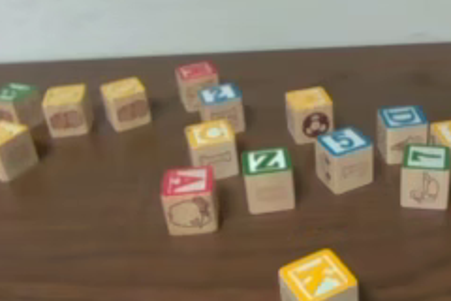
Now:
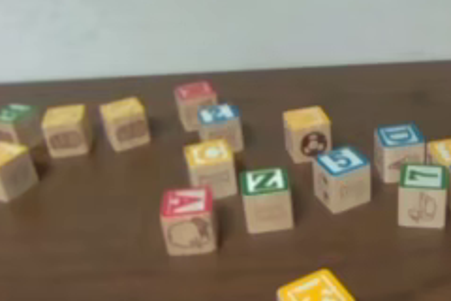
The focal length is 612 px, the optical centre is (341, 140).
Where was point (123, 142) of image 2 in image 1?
[123, 121]
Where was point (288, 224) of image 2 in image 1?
[290, 204]
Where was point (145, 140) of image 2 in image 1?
[146, 120]
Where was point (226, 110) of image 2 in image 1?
[228, 90]
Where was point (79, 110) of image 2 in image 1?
[80, 89]
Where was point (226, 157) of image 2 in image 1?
[227, 137]
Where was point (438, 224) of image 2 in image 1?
[441, 205]
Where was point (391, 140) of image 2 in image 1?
[394, 121]
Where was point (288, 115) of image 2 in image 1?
[290, 96]
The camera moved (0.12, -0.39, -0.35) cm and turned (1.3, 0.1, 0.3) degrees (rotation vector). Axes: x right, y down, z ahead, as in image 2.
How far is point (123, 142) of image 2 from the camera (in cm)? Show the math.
Match in image 1: (123, 121)
Lens distortion: small
With the camera's turn undone = (123, 121) rotated by (-1.3, -0.1, -0.3) degrees = (122, 136)
Parallax in y = 136 - 142 = -6 px, too small to triangulate
Estimated depth ~ 48.8 cm
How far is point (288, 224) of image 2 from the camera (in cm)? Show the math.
Match in image 1: (290, 204)
Lens distortion: small
With the camera's turn undone = (290, 204) rotated by (-1.3, -0.1, -0.3) degrees = (289, 218)
Parallax in y = 218 - 224 = -6 px, too small to triangulate
Estimated depth ~ 39.7 cm
